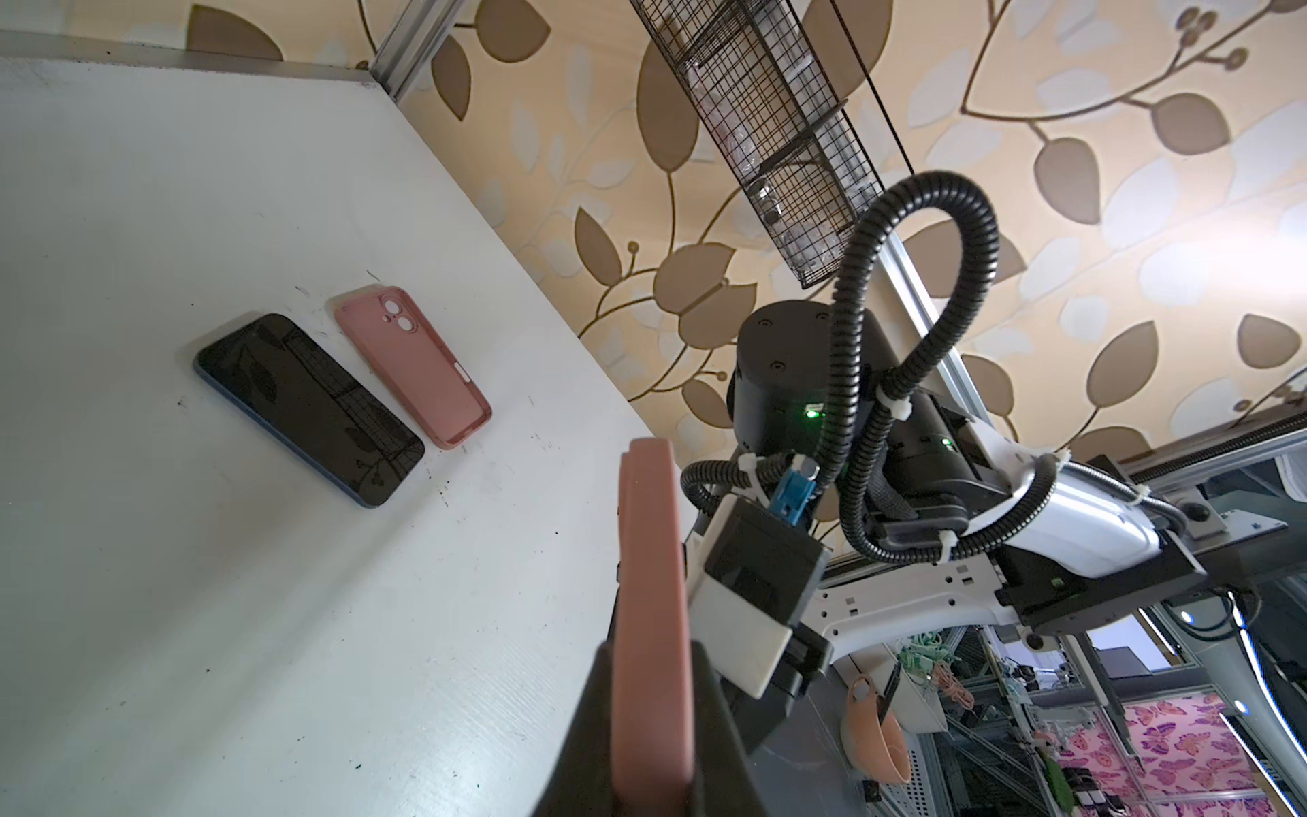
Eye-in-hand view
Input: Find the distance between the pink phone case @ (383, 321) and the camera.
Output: About 42.1 centimeters
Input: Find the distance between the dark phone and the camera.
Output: About 32.4 centimeters
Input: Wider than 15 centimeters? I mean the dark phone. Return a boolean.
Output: False
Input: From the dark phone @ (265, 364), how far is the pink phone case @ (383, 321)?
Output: About 11.1 centimeters
